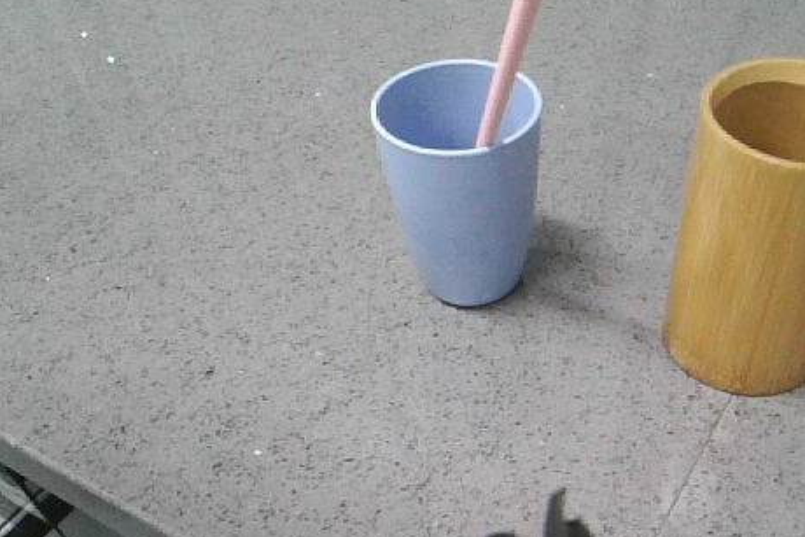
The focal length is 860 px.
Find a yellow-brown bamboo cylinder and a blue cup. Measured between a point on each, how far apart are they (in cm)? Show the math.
Yellow-brown bamboo cylinder: at (802, 139), depth ~ 38.3 cm
Blue cup: at (464, 200), depth ~ 38.6 cm
Gap across the image ~ 15.2 cm
Depth gap = 38.6 - 38.3 = 0.3 cm
Distance = sqrt(gap across the image**2 + depth gap**2) = sqrt(15.2**2 + 0.3**2) = 15.2 cm
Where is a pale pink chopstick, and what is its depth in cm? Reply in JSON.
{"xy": [503, 72], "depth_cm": 32.4}
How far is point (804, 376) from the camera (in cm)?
41.1
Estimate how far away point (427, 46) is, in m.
0.642
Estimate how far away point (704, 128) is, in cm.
33.8
